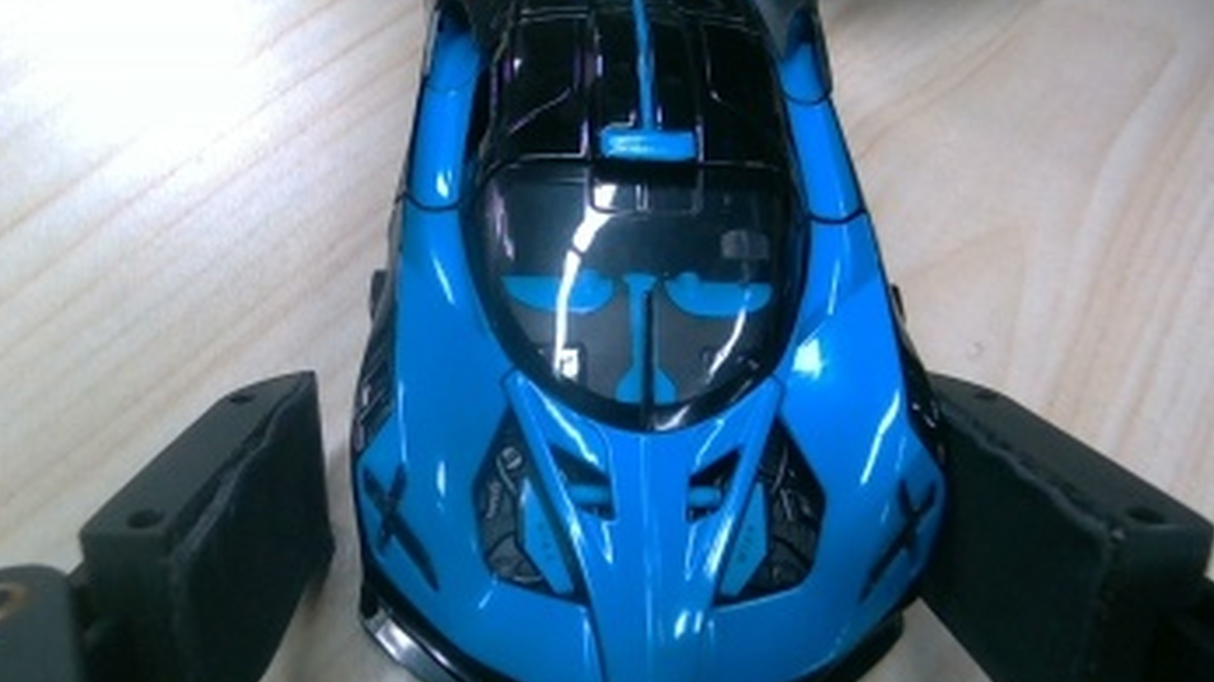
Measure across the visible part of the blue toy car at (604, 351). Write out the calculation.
Real size ≈ 5.8 cm
Edge pixels: (369, 351), (911, 351)
Apparent size = 911 - 369 = 542 px
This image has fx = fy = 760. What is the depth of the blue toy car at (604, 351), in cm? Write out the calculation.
Depth = focal length × real size / apparent size = 760 × 5.8 / 542 = 8.1 cm
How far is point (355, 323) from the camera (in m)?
0.120
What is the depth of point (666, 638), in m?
0.080
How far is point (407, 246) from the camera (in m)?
0.086
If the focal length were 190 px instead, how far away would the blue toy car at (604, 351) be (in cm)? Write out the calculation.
Depth = focal length × real size / apparent size = 190 × 5.8 / 542 = 2.0 cm
